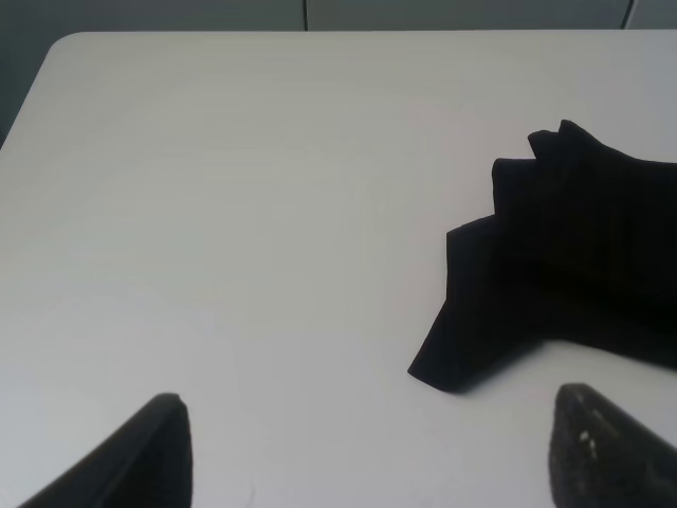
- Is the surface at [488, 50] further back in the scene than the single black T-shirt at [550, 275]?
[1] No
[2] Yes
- [2]
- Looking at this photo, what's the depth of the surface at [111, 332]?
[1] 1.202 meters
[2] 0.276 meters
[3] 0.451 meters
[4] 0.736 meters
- [3]
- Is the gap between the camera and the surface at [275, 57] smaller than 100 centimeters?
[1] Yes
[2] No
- [1]
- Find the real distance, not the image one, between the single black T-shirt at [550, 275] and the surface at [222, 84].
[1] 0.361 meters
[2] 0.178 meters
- [1]
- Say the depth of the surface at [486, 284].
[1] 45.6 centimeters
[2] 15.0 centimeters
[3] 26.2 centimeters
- [1]
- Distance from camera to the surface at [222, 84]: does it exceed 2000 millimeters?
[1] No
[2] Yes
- [1]
